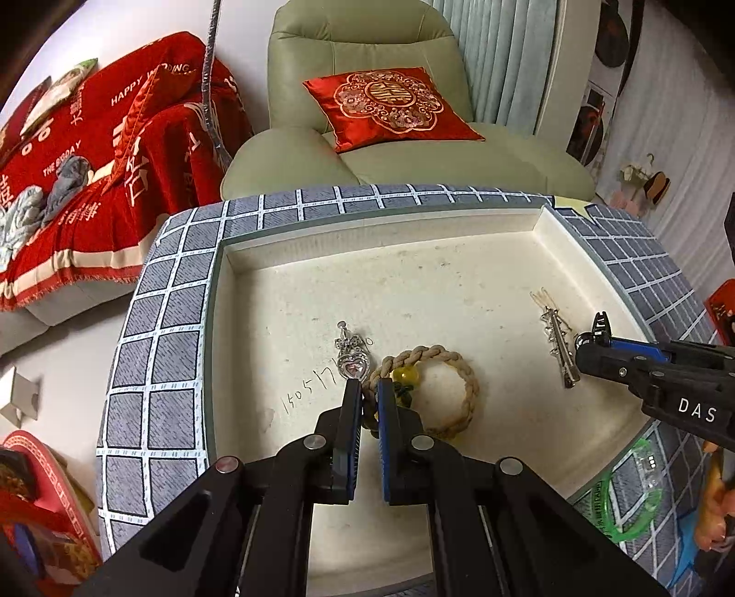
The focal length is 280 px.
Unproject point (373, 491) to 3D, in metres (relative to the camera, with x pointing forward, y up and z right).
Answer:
(0.117, -0.084, 0.001)

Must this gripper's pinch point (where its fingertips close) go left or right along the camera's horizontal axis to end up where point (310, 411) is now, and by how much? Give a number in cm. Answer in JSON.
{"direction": "left", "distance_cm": 3.1}

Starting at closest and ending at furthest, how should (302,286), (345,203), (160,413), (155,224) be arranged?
(160,413), (302,286), (345,203), (155,224)

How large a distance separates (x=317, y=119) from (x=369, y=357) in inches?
34.39

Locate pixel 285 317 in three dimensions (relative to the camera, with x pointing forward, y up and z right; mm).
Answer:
(175, -2, -54)

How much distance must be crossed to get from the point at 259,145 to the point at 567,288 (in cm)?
61.4

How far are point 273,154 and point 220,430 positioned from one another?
0.53 m

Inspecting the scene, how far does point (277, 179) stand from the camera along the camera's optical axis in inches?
16.63

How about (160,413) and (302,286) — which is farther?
(302,286)

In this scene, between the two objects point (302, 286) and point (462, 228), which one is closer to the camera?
point (302, 286)

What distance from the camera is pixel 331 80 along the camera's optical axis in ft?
2.07

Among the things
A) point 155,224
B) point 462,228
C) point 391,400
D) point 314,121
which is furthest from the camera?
point 314,121

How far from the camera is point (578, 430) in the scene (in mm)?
132

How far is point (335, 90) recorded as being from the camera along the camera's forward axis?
0.62 m

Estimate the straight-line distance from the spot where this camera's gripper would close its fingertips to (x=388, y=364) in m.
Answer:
0.02

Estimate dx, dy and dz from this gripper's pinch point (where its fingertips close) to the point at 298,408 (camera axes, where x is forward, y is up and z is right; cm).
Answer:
(1.0, -1.5, -3.8)

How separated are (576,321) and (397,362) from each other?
15.5cm

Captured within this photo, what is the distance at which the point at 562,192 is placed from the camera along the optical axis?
21.66 inches

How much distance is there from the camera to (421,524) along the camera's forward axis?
0.11 meters

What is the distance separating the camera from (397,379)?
143mm

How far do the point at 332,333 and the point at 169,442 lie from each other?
12.1 cm

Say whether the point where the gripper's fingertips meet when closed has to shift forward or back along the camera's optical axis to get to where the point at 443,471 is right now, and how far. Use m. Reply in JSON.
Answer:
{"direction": "back", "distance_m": 0.065}

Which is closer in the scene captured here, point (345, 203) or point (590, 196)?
point (345, 203)

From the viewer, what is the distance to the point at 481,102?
874mm

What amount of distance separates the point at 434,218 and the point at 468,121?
1.02 meters

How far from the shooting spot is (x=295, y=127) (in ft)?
2.04

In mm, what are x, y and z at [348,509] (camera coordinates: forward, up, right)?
(111, -92, -11)
